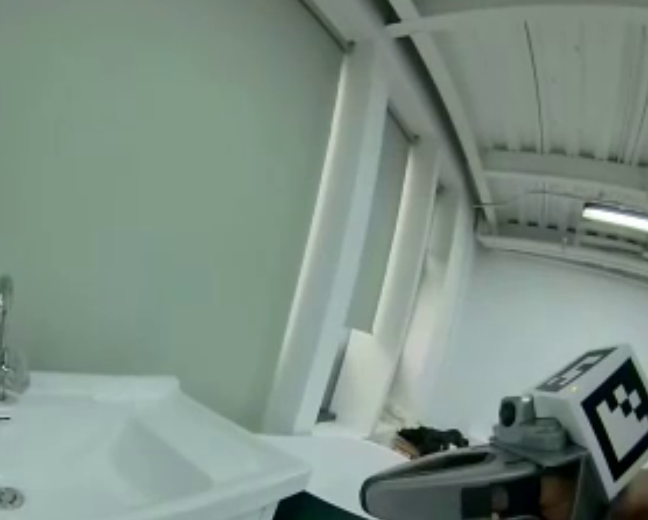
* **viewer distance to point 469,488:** 185 mm
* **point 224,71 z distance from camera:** 1268 mm
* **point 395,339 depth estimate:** 2573 mm
